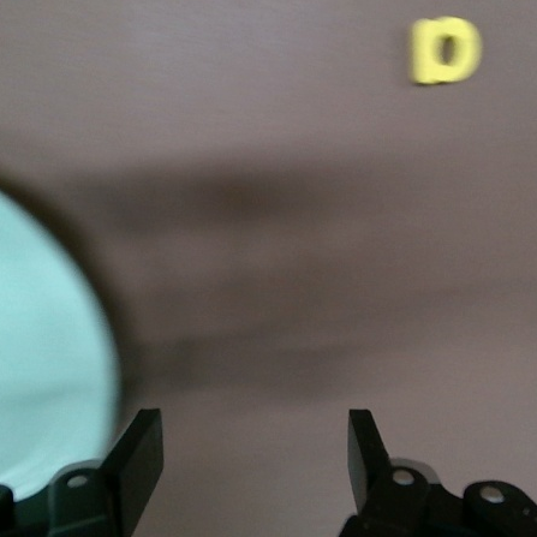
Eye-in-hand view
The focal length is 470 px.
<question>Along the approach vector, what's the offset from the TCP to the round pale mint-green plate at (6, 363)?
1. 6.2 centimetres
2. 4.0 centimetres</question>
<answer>2</answer>
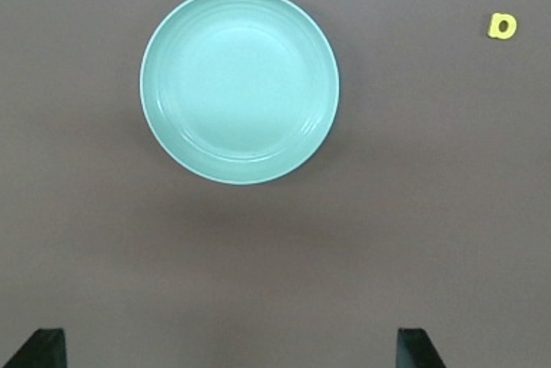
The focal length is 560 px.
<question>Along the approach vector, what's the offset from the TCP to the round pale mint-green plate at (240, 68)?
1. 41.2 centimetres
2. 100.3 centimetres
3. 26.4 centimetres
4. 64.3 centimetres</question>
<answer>1</answer>
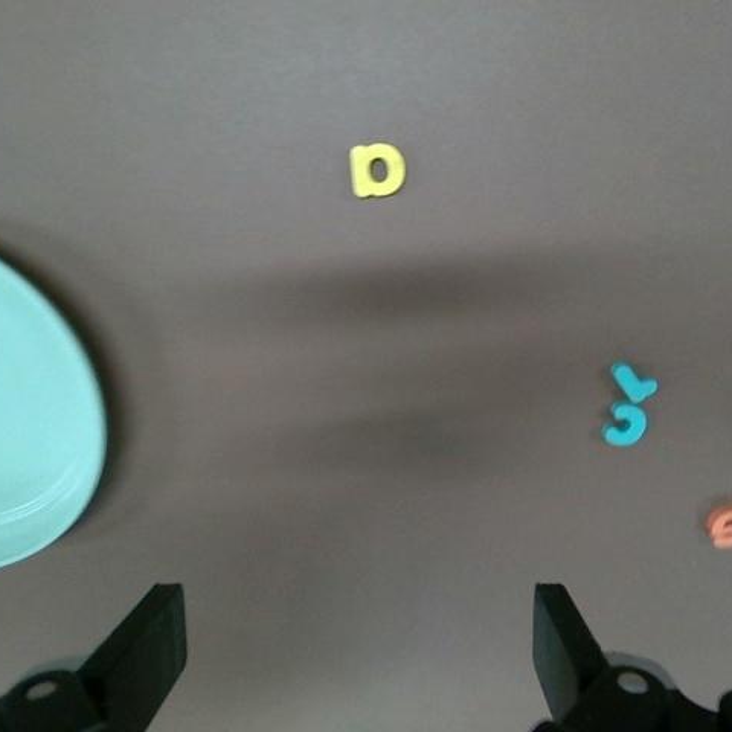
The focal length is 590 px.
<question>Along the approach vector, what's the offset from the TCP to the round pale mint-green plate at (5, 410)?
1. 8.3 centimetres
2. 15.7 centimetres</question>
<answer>2</answer>
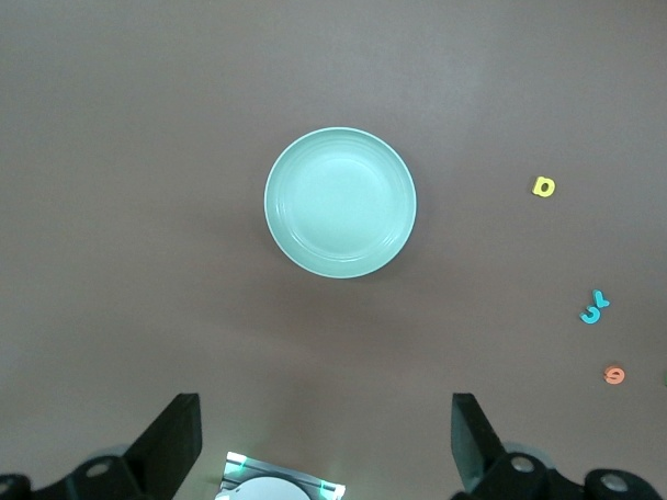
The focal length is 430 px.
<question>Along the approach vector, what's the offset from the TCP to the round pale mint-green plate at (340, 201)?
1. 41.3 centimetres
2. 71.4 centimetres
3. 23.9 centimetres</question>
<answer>1</answer>
